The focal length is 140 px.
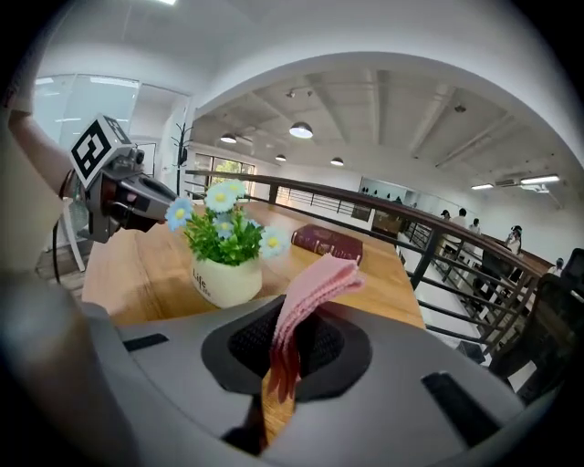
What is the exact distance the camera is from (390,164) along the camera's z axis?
441.6 cm

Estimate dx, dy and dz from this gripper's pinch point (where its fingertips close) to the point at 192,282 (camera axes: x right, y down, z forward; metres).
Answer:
(-0.170, 0.042, 0.100)

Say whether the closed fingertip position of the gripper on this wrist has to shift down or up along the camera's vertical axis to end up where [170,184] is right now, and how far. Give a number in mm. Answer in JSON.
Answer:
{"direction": "up", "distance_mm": 863}

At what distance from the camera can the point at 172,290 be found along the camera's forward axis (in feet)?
0.58

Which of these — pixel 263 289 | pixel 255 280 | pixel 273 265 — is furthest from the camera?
pixel 273 265

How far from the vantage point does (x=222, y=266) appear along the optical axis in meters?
0.16

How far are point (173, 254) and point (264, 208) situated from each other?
0.65 metres

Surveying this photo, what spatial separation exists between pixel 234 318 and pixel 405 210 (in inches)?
37.22

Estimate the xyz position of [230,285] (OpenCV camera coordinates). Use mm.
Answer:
(-82, 75, 168)

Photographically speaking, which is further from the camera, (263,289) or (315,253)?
(315,253)

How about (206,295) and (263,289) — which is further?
(263,289)

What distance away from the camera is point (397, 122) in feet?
8.85

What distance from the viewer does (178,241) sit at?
0.32 meters

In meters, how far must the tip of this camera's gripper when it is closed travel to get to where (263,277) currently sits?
0.18

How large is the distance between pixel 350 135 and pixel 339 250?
18.004 feet

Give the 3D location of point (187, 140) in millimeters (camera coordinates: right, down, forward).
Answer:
(-1697, -1434, 1691)

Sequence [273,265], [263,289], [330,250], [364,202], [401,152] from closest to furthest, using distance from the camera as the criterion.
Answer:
[263,289]
[273,265]
[330,250]
[364,202]
[401,152]

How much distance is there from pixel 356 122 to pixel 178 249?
5102mm

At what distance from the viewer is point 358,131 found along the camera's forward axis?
152.47 inches

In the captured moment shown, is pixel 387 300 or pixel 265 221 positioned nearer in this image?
pixel 387 300

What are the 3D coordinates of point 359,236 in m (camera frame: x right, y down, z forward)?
(0.359, 0.041, 0.697)

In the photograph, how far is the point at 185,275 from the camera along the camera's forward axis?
0.711ft

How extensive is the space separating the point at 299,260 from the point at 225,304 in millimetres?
230

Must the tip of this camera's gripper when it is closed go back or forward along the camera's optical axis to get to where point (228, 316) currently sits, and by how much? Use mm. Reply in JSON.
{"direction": "back", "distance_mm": 38}

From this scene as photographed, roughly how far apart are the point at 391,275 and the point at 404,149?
6.05 meters

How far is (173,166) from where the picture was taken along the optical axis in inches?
69.65

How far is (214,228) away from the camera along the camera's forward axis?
16.2 centimetres
